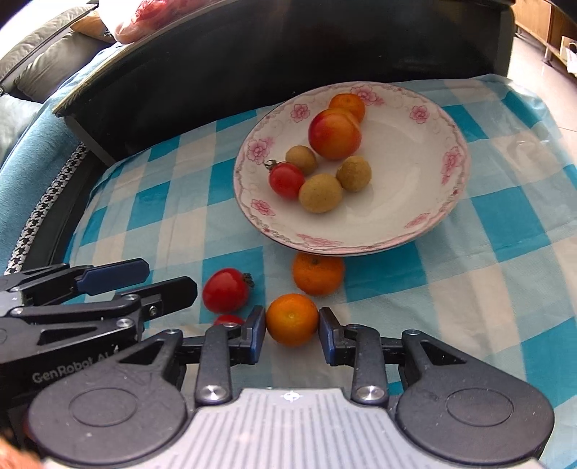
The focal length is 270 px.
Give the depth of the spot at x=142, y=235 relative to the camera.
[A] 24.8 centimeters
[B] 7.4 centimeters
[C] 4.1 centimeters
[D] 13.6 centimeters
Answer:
[A] 24.8 centimeters
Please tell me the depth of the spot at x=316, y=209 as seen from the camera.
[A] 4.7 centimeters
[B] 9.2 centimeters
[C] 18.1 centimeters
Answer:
[C] 18.1 centimeters
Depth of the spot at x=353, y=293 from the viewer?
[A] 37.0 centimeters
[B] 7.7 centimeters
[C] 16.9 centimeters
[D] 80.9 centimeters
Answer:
[C] 16.9 centimeters
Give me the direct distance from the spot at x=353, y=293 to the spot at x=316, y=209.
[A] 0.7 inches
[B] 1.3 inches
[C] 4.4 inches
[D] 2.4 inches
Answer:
[D] 2.4 inches
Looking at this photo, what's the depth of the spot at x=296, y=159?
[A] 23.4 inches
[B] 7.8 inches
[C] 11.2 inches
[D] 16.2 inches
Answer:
[B] 7.8 inches
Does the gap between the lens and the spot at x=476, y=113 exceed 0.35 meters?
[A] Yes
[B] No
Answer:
[B] No
